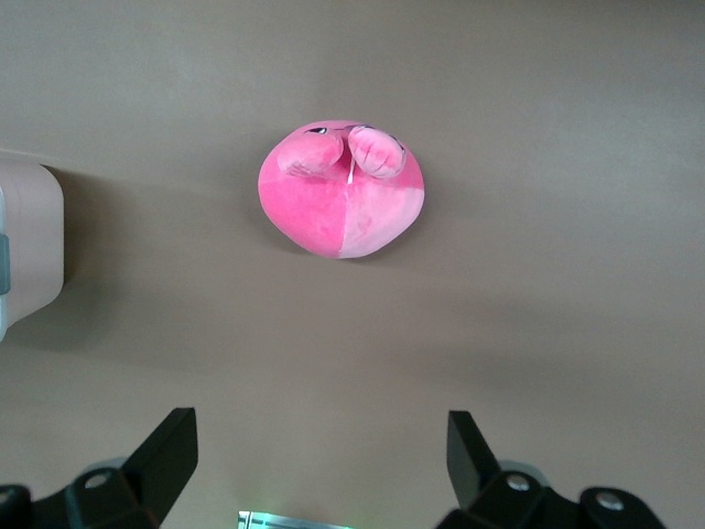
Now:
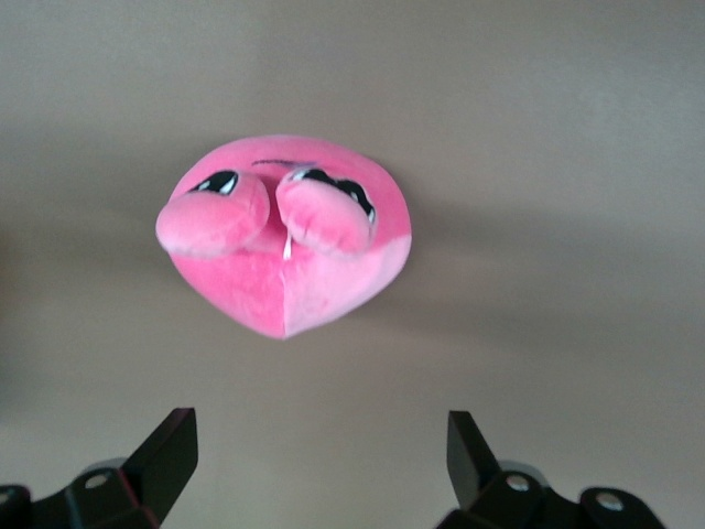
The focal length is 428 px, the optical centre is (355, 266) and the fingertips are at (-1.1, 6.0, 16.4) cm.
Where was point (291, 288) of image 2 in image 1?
[351, 203]
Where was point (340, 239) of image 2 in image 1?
[387, 157]
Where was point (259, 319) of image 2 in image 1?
[325, 231]
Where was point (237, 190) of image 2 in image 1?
[328, 132]
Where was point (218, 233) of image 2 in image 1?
[320, 151]
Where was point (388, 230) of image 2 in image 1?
[410, 179]
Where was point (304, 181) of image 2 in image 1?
[366, 128]
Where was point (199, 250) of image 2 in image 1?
[307, 163]
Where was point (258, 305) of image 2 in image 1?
[326, 221]
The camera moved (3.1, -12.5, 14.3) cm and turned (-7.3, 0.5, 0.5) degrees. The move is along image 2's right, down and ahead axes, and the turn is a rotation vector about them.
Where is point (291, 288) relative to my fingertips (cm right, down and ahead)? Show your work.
In image 1: (351, 203)
Lens distortion: small
Without the rotation = (351, 203) rotated by (7.3, -0.5, -0.5) degrees = (346, 146)
Disparity in y = 146 - 288 = -142 px
Pixels from centre = 146 - 266 = -120 px
Depth = (focal length * move down - pixels from centre * move ahead) / disparity = (428 * (-12.5) - (-120) * 14.3) / (-142) = (-5350 - (-1716)) / (-142) = -3634 / (-142) = 25.6 cm
Right of the camera = (x - centre x) * depth / focal length = (291 - 355) * 25.6 / 428 = -3.8 cm
Down from the camera = (y - centre y) * depth / focal length = (288 - 266) * 25.6 / 428 = 1.3 cm
From the fingertips = (right, down, depth) - fingertips = (-3.8, 1.3, 25.6) - (-1.1, 6.0, 16.4) = (-2.7, -4.7, 9.2) cm
Would closing now pinch that exact spot? no
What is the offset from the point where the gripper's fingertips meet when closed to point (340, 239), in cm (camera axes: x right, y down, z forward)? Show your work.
In image 1: (387, 157)
Lens distortion: small
Without the rotation = (387, 157) rotated by (7.3, -0.5, -0.5) degrees = (383, 96)
Disparity in y = 96 - 239 = -143 px
Pixels from centre = 96 - 266 = -170 px
Depth = (focal length * move down - pixels from centre * move ahead) / disparity = (428 * (-12.5) - (-170) * 14.3) / (-143) = (-5350 - (-2431)) / (-143) = -2919 / (-143) = 20.4 cm
Right of the camera = (x - centre x) * depth / focal length = (340 - 355) * 20.4 / 428 = -0.7 cm
Down from the camera = (y - centre y) * depth / focal length = (239 - 266) * 20.4 / 428 = -1.3 cm
From the fingertips = (right, down, depth) - fingertips = (-0.7, -1.3, 20.4) - (-1.1, 6.0, 16.4) = (0.4, -7.3, 4.0) cm
Would closing now pinch that exact spot? no
